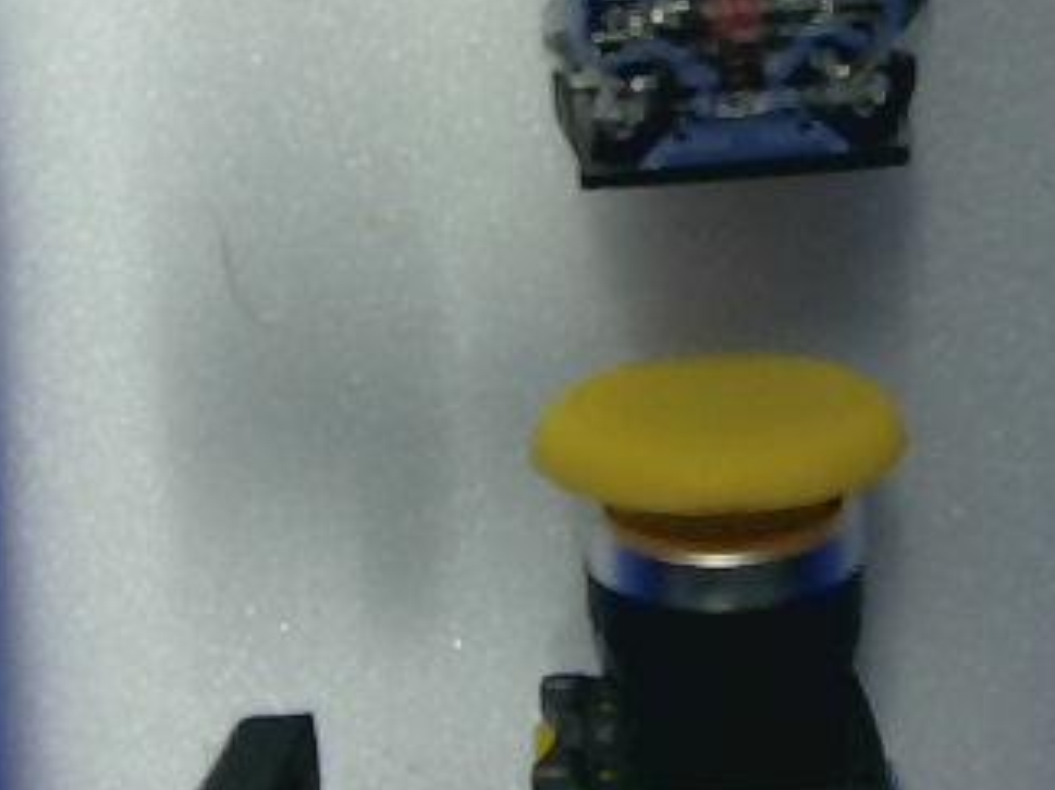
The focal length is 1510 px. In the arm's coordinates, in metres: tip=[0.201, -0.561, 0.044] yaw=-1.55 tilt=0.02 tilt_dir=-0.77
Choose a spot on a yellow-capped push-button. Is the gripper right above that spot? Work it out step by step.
Yellow-capped push-button: pixel (710, 432)
Spot straight below the gripper: (795, 744)
Error right in the image ≈ -0.009 m
Error up in the image ≈ 0.034 m
Image right, in the arm's axes = (cos(yaw), sin(yaw)) = (cos(-1.55), sin(-1.55)) = (0.021, -1.000)
Image up, in the arm's axes = (-sin(yaw), cos(yaw)) = (1.000, 0.021)
Move = error right × image right + error up × image up = -0.009 × (0.021, -1.000) + 0.034 × (1.000, 0.021) = (0.034, 0.010) m
Target = tip + move = (0.201, -0.561) + (0.034, 0.010) = (0.235, -0.551) m
Length of the move = √(0.034² + 0.010²) = 0.035 m
Lined up (within 0.02 m)? 0.035 ≥ 0.02, so no
